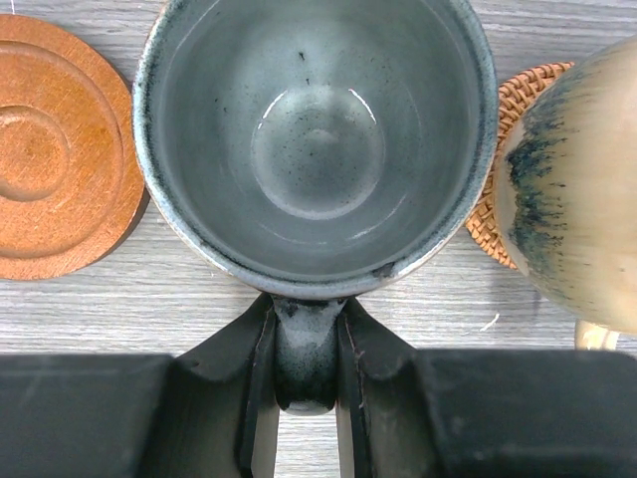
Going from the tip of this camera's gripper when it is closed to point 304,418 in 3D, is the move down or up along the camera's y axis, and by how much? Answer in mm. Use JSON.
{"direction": "down", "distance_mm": 70}

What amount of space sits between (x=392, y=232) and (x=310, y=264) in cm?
2.6

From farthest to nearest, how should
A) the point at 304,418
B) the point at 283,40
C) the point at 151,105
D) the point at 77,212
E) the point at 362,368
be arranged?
the point at 304,418 → the point at 77,212 → the point at 283,40 → the point at 151,105 → the point at 362,368

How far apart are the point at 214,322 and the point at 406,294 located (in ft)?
0.307

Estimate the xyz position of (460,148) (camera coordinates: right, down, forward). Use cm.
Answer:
(3.8, -2.4, 10.0)

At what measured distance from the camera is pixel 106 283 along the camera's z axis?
18.2 cm

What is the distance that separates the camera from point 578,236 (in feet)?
0.361

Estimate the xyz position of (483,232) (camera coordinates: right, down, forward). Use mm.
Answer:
(80, -5, 184)

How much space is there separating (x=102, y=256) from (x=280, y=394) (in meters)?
0.115

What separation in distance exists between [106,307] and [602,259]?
0.194 metres

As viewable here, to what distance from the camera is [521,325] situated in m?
0.196

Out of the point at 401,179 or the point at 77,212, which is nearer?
the point at 401,179

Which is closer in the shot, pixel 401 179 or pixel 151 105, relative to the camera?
pixel 151 105

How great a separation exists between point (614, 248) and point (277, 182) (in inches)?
3.87

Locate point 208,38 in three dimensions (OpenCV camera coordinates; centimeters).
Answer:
(-2.7, -5.3, 10.1)

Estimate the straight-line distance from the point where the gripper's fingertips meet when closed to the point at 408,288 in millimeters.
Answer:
64

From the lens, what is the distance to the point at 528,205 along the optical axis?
0.126 m

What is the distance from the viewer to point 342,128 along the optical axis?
0.131 metres

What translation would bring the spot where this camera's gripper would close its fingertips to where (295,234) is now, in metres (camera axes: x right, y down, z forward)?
(-0.004, -0.021, -0.026)

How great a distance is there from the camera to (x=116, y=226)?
16.9cm

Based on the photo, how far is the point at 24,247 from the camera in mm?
170

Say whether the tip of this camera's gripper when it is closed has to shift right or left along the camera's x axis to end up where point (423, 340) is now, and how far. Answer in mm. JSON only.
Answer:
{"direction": "right", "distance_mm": 57}

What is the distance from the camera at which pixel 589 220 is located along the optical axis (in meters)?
0.106

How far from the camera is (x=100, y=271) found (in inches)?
7.12

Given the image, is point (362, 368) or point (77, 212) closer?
point (362, 368)

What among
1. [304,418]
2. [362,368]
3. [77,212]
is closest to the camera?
[362,368]

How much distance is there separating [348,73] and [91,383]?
0.390ft
